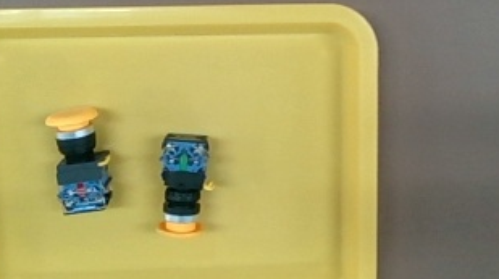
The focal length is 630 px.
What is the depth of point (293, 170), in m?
0.52
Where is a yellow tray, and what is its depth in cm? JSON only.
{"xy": [276, 81], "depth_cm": 50.5}
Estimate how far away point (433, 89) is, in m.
0.52
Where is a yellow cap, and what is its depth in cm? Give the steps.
Location: (75, 118)
Edge pixels: (48, 125), (96, 114)
Size in the image = sqrt((96 - 48)^2 + (125 - 114)^2) = 49 px
Actual size ≈ 3.6 cm
Distance from the camera = focal length * actual size / size in the image = 630 * 3.6 / 49 = 46.3 cm
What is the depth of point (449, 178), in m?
0.53
